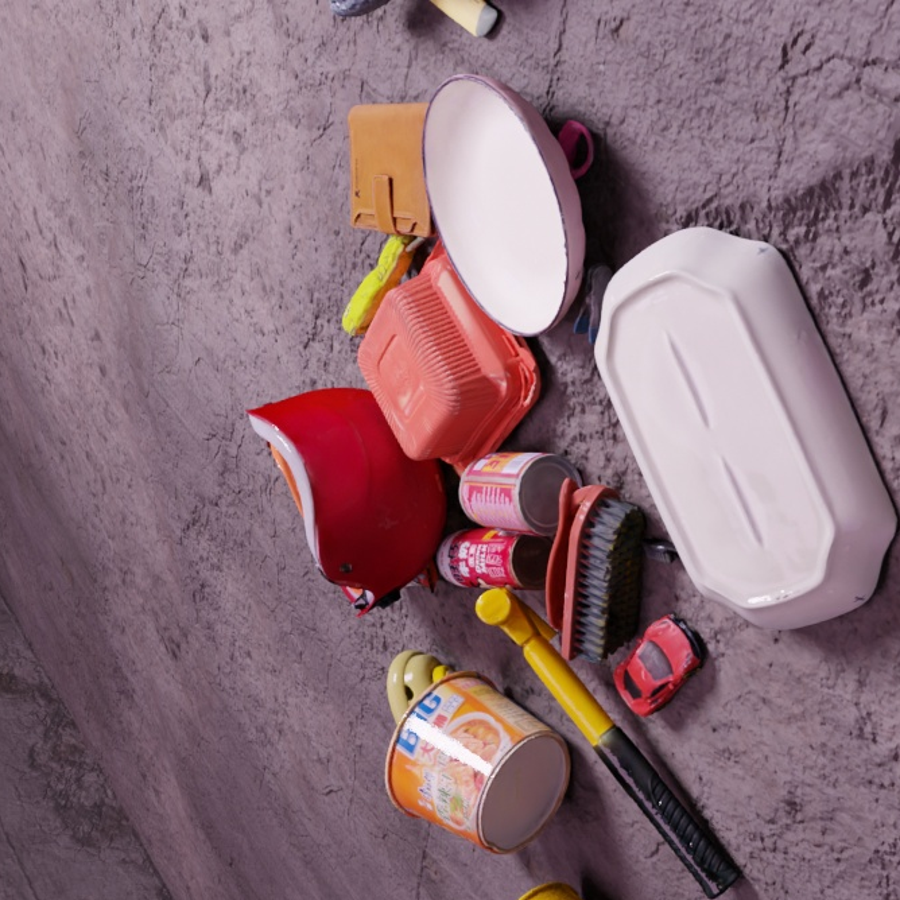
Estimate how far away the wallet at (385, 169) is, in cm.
104.1
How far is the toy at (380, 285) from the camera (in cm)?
107.9
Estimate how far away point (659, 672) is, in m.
0.95
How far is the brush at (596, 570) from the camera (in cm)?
96.4
